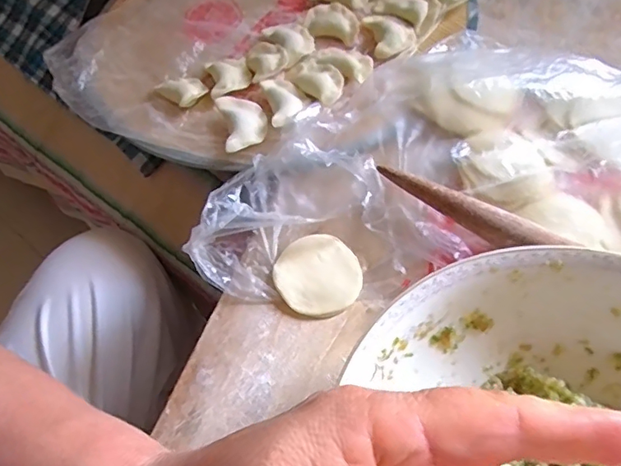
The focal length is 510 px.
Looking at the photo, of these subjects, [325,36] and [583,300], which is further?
[325,36]

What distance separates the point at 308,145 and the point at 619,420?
0.252 meters

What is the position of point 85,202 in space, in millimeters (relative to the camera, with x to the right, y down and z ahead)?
(-271, -36, 592)

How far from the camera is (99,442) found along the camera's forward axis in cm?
17.1

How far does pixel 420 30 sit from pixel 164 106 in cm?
22.8

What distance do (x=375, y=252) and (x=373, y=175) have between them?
0.055 metres

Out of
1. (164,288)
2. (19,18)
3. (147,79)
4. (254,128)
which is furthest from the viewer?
(19,18)

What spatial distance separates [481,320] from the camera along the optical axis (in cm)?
27.7

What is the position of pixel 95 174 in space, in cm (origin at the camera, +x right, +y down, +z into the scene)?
(-24.7, -6.7, 56.6)

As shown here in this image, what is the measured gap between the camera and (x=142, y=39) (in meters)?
0.471

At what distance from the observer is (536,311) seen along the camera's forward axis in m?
0.277

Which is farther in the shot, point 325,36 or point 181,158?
point 325,36

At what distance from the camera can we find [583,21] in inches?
17.91

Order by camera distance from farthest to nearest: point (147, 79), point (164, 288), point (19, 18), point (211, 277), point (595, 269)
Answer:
point (19, 18) > point (164, 288) > point (147, 79) > point (211, 277) > point (595, 269)

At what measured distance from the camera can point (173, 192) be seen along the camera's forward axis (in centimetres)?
52.8

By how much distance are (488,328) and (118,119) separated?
12.61 inches

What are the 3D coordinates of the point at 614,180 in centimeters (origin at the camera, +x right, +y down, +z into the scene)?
(18.9, -3.3, 33.3)

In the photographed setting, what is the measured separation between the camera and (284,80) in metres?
0.420

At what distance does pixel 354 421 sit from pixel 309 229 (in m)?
0.228

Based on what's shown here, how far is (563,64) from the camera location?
371 mm

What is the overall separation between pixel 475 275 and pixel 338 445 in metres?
0.152

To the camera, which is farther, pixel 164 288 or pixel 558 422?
pixel 164 288

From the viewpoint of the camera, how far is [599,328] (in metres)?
0.277
